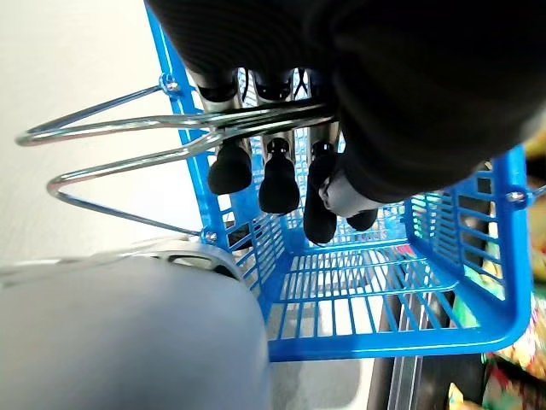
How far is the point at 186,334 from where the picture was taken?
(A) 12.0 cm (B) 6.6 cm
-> A
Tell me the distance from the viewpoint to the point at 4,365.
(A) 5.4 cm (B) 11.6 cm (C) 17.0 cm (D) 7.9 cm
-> D
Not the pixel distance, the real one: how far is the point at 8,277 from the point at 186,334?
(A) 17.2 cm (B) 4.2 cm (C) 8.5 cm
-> C
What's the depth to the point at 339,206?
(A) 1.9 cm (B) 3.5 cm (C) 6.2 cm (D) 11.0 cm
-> D
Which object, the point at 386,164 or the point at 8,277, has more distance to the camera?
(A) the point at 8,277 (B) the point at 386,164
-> A
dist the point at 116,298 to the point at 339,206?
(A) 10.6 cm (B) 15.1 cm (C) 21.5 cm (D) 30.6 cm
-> A
